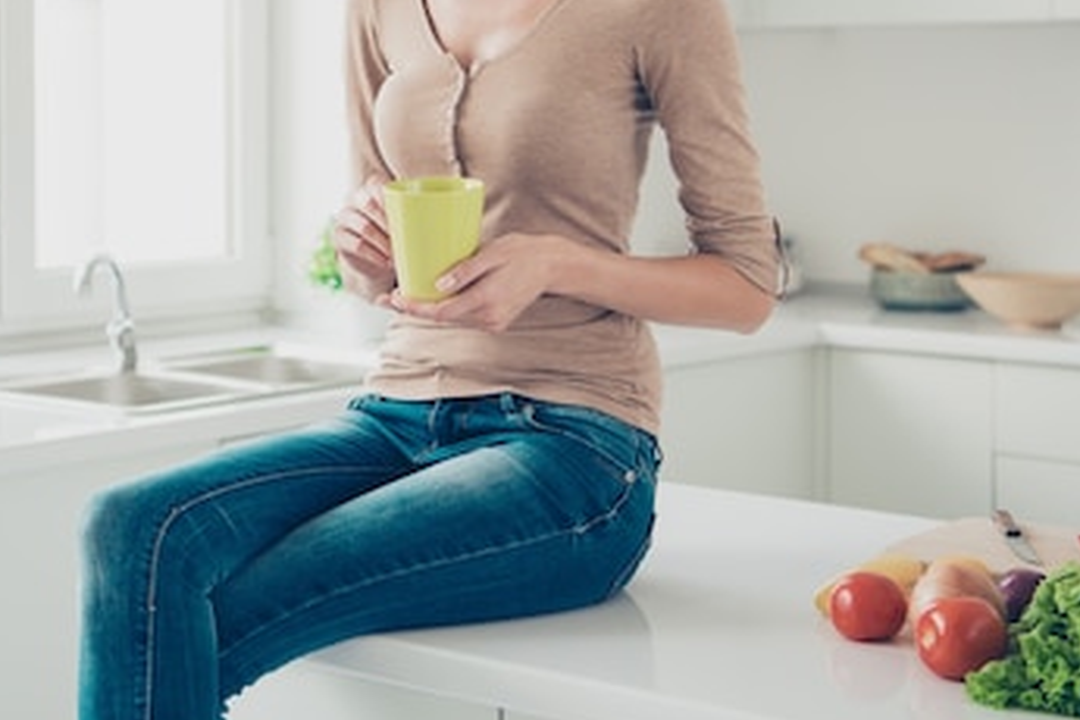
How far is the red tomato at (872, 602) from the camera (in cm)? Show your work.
Endpoints: (827, 606), (907, 606)
Real size ≈ 6.6 cm
Size in pixels = 907 - 827 = 80 px
Focal length ≈ 2040 px
Depth = focal length · real size / size in pixels = 2040 · 6.6 / 80 = 168.3 cm
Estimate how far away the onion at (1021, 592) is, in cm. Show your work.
Endpoints: (1037, 569), (1006, 622)
Real size ≈ 4.9 cm
Size in pixels = √((1037 - 1006)² + (622 - 569)²) = 61 px
Depth = focal length · real size / size in pixels = 2040 · 4.9 / 61 = 163.9 cm
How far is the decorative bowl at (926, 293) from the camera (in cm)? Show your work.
Endpoints: (869, 291), (969, 296)
Real size ≈ 19.6 cm
Size in pixels = √((969 - 869)² + (296 - 291)²) = 100 px
Depth = focal length · real size / size in pixels = 2040 · 19.6 / 100 = 399.8 cm
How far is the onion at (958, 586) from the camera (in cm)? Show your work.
Endpoints: (907, 604), (1002, 603)
Real size ≈ 7.7 cm
Size in pixels = √((1002 - 907)² + (604 - 603)²) = 95 px
Depth = focal length · real size / size in pixels = 2040 · 7.7 / 95 = 165.3 cm
